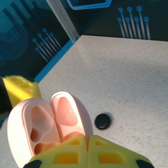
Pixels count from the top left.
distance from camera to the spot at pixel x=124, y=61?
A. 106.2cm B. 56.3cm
B
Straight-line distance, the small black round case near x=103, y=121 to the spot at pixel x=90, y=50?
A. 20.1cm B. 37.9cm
B
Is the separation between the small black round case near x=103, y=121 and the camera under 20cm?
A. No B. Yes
A
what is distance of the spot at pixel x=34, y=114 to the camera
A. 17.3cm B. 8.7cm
B
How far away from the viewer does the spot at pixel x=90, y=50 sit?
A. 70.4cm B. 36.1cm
A
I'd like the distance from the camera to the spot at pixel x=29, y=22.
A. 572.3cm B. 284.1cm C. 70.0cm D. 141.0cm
C
